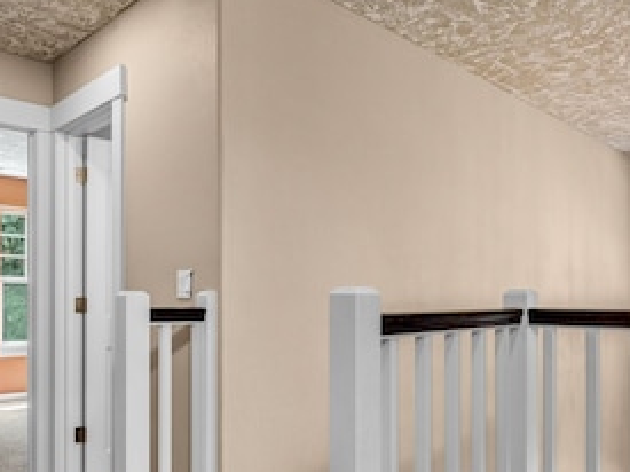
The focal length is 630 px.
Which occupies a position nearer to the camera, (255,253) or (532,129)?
(255,253)

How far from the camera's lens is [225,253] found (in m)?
2.33

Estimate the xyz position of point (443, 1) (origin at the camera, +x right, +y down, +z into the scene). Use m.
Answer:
(0.58, -1.02, 2.82)

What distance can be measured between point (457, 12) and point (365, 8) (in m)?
0.42

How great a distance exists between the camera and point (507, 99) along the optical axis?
3.93 metres

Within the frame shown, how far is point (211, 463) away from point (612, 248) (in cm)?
418

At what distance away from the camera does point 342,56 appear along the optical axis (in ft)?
9.41

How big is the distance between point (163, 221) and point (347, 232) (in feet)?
2.51

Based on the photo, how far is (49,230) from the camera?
3.44 m

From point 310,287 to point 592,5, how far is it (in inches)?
70.3

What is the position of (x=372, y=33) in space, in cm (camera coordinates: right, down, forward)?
(29, -94, 302)

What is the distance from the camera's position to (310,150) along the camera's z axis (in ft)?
8.74

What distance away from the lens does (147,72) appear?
111 inches

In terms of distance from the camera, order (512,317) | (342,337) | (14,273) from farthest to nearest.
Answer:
1. (14,273)
2. (512,317)
3. (342,337)

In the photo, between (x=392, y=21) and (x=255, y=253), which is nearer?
(x=255, y=253)

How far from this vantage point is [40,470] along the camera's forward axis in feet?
10.9

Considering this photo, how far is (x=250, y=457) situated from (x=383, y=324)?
1.18m

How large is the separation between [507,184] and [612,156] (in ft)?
6.21

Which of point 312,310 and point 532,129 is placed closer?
point 312,310

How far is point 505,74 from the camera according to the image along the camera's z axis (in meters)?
3.64

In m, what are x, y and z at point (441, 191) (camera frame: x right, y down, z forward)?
(0.69, -0.23, 3.34)

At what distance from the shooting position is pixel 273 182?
251cm

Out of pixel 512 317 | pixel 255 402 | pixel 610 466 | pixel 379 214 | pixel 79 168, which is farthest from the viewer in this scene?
pixel 610 466
